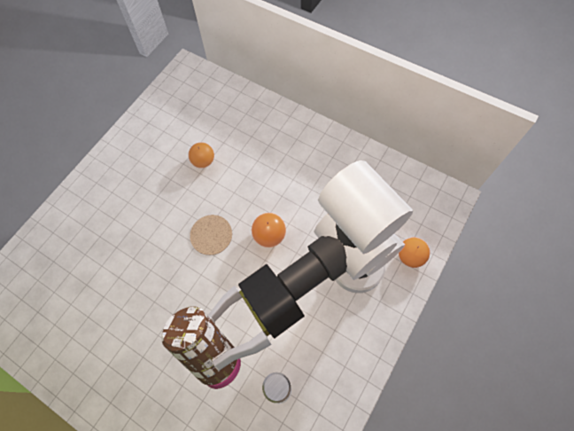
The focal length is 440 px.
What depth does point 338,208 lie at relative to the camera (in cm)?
61.7

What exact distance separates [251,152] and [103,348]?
1.939 feet

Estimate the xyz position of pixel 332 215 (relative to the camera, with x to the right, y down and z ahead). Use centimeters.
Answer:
(6.5, -0.1, 63.4)

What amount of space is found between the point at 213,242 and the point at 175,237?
9.5 cm

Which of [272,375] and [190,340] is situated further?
[272,375]

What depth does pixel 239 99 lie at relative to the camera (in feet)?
4.057

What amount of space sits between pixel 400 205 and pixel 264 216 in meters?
0.463

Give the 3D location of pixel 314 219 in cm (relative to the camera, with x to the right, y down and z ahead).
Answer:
(6.6, 1.0, 108.9)

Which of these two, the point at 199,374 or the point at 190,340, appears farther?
the point at 199,374

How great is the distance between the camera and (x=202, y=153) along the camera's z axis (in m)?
1.100

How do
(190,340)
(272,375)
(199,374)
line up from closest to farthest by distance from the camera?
(190,340)
(199,374)
(272,375)

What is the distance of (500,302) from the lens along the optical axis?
1.871 meters

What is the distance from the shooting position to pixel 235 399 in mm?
930

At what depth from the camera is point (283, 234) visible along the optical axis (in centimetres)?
102.3

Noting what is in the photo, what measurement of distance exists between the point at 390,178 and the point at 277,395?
598 mm

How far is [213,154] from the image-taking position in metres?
1.121

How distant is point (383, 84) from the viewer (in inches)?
44.55

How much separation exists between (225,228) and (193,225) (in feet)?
0.262

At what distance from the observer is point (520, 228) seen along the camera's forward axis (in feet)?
6.560

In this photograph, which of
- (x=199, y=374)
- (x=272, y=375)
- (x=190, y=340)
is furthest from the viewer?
(x=272, y=375)

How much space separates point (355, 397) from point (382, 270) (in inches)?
10.72

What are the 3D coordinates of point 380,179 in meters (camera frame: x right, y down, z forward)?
(0.131, -0.050, 0.626)
